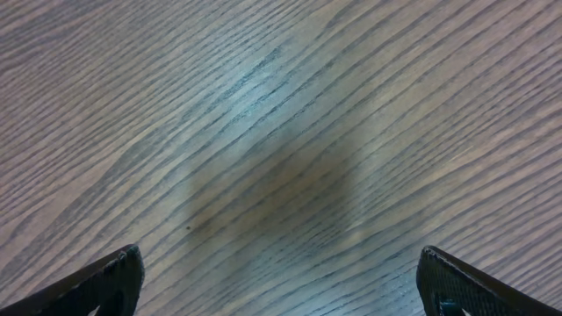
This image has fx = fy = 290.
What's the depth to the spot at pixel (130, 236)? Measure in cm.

18.0 cm

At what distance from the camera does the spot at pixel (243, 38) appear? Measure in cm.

17.2 cm

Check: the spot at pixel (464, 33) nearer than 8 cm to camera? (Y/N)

N

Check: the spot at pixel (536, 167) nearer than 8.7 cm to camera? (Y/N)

N

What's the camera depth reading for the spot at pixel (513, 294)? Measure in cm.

6.2 cm

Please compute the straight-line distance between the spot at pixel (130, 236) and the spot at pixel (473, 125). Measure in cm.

22.6 cm

